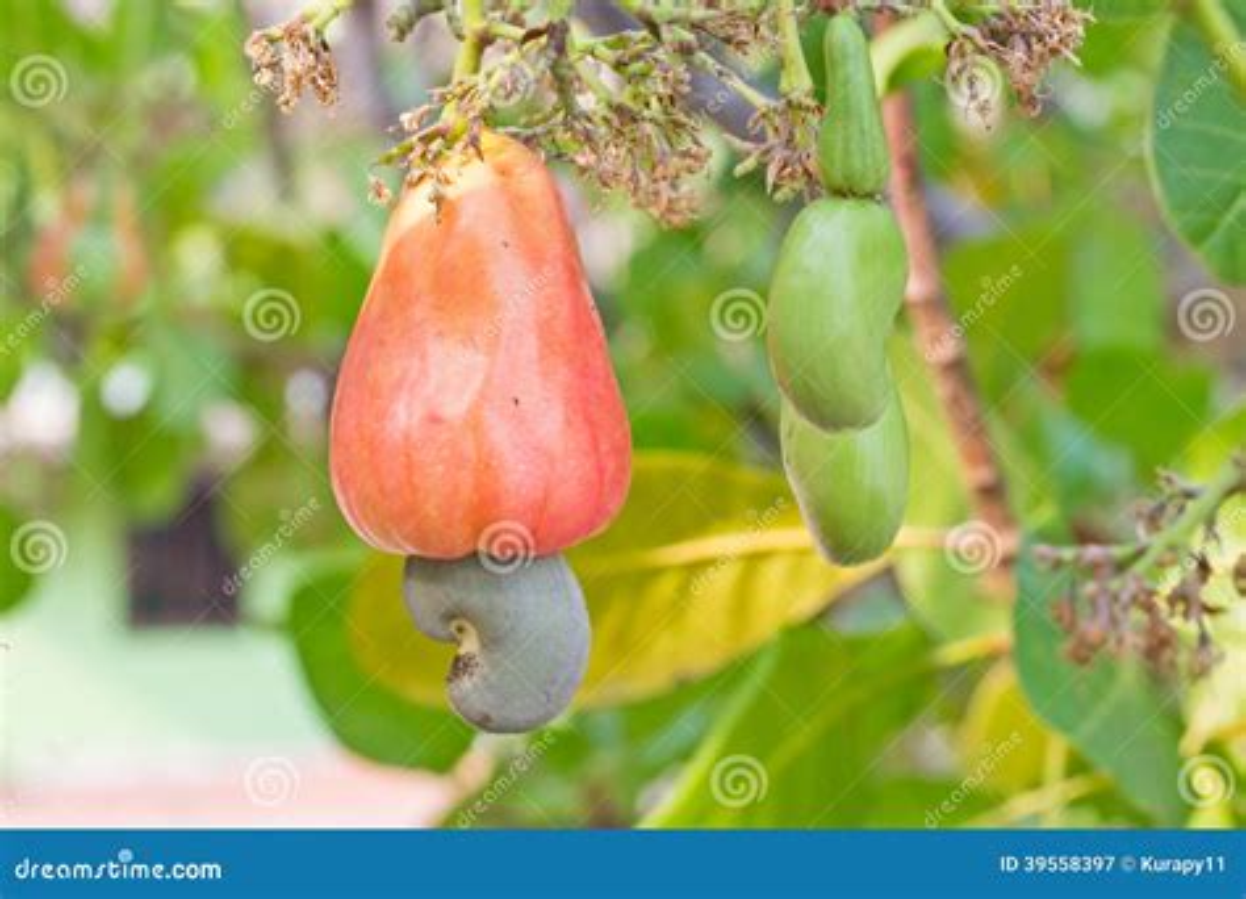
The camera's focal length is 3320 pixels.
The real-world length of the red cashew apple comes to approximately 0.072 m.
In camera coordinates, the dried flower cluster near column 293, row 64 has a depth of 0.579 m.
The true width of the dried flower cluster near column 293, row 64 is 0.014 m.
